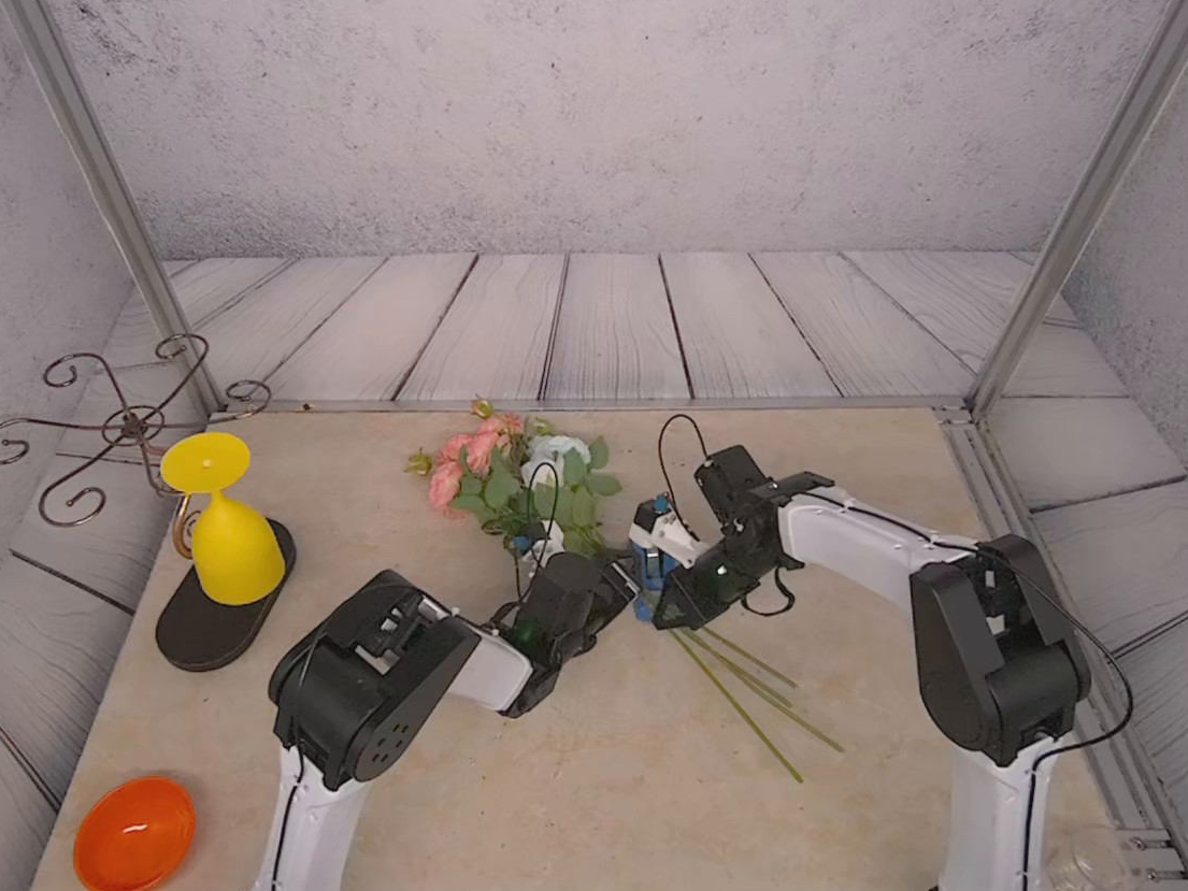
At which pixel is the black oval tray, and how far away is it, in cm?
(189, 629), 97.3 cm
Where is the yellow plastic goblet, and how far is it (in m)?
(240, 564), 0.783 m
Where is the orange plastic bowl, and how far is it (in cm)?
(134, 835), 81.7 cm
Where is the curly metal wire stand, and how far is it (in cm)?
(182, 356), 117.6 cm
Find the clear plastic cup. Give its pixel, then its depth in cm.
(1101, 862), 81.2 cm
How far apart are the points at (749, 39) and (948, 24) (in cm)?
21.0
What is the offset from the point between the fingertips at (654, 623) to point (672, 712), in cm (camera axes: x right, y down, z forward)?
1.9, 9.9, -1.3
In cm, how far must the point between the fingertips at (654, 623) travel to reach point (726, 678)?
10.3
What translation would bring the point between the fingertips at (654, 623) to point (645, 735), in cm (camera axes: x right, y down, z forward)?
-1.4, 11.8, -3.8
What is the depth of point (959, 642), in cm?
53.6
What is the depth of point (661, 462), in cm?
91.3
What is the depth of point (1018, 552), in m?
0.558
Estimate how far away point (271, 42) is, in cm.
88.0
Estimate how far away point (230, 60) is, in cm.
89.4
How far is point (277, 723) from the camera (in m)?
0.564
